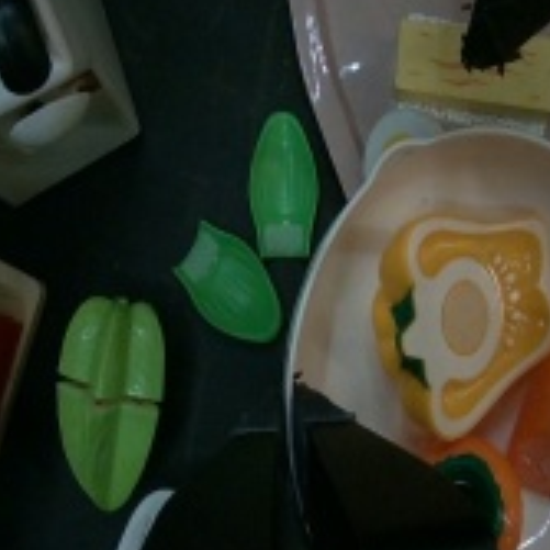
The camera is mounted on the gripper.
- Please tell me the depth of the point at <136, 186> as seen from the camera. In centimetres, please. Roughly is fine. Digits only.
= 28
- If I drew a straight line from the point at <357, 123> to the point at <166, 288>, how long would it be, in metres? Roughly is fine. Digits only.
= 0.12
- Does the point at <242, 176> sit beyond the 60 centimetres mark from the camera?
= no
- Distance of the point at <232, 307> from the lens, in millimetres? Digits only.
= 257
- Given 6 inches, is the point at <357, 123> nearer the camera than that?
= no
